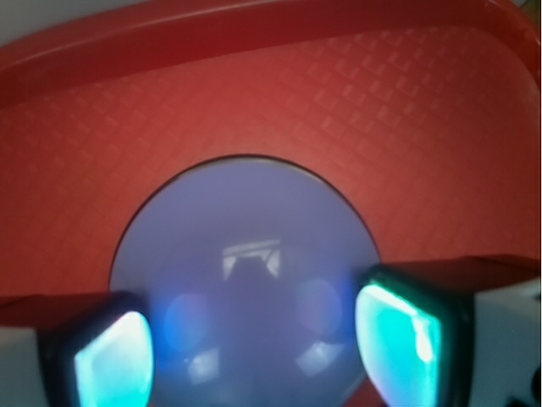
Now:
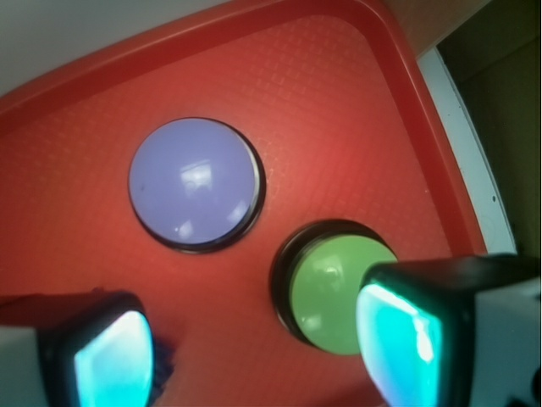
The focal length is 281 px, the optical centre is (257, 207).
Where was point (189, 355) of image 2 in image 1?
out of view
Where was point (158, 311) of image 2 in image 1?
out of view
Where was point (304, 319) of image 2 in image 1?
out of view
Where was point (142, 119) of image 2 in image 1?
[169, 136]
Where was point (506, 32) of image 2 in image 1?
out of view
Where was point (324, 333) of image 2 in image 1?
out of view
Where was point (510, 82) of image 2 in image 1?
out of view
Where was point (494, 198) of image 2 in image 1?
out of view
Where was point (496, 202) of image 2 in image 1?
out of view
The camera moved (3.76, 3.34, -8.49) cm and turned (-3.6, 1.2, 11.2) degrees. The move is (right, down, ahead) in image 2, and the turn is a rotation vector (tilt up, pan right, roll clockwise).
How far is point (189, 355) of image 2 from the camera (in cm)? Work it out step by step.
In image 1: out of view, so can't triangulate
Depth by eye ≈ 18.6 cm
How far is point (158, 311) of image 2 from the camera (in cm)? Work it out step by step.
In image 1: out of view, so can't triangulate
Depth by eye ≈ 18.6 cm
